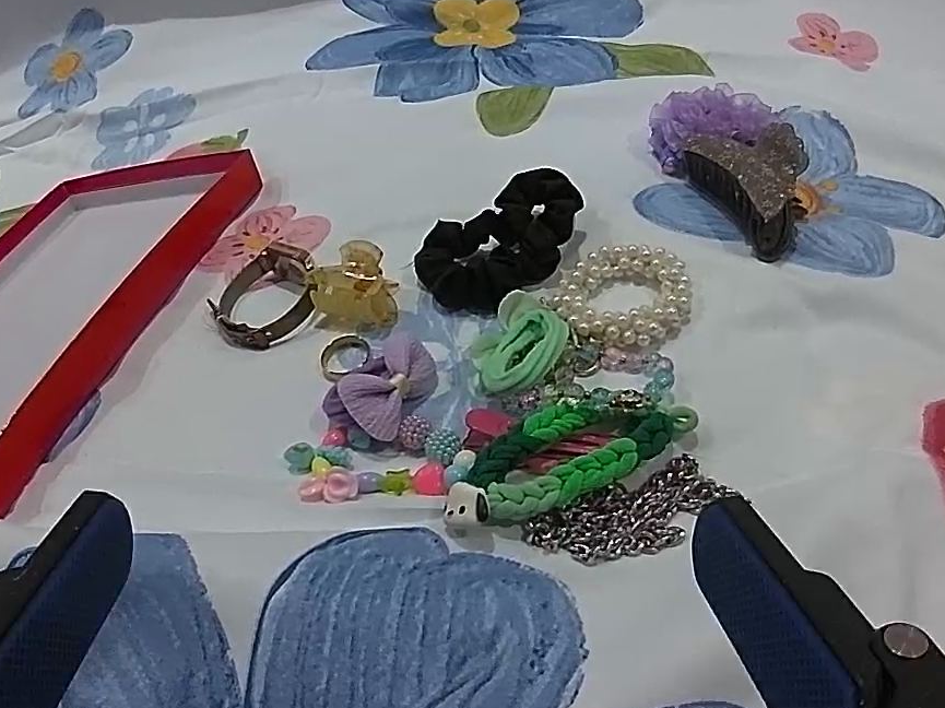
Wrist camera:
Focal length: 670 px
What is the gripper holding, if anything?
Nothing
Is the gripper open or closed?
The gripper is open.
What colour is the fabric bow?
Light purple
The thing @ (497, 240), length end to end? In m, please. No need to be exact. Answer in a sentence.
That's around 0.09 m.
